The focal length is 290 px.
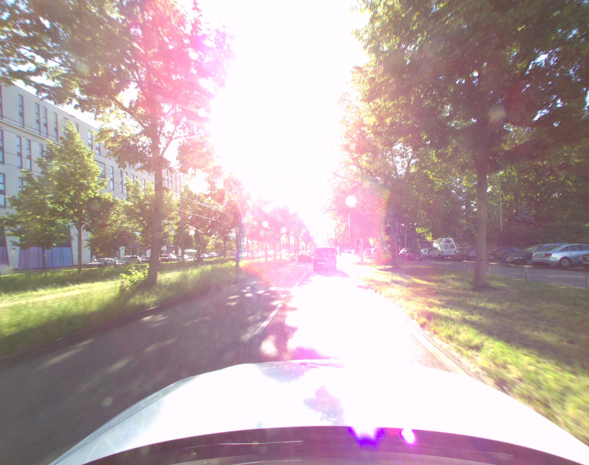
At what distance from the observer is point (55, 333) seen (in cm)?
527

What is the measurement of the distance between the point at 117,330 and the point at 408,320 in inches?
234

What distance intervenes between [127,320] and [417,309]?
6.46 meters

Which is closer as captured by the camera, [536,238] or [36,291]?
[36,291]

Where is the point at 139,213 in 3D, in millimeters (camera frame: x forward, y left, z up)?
(28438, 14149, 1680)

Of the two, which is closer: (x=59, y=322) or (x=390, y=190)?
(x=59, y=322)

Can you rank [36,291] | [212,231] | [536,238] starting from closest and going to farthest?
[36,291]
[536,238]
[212,231]

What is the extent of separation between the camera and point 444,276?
1250cm

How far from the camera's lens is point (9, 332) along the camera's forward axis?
508 cm

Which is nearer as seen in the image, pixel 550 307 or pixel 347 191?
pixel 550 307

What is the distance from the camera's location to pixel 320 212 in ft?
144

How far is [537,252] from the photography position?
17.8 meters

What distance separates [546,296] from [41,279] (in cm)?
2347

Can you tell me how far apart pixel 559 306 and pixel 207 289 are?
10.6m

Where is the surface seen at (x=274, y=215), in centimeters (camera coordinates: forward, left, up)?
(3024, 191, 162)

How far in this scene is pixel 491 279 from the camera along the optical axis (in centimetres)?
1033

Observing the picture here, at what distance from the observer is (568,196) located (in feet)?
120

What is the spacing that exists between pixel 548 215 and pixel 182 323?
49116mm

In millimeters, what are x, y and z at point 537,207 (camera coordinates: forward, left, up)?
(37442, -33243, 3354)

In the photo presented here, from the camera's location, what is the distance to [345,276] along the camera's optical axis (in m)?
17.2

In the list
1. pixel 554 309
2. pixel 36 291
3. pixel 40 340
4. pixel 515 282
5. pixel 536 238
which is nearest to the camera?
pixel 40 340

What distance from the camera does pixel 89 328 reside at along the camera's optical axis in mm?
5710

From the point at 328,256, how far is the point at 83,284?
46.1 ft
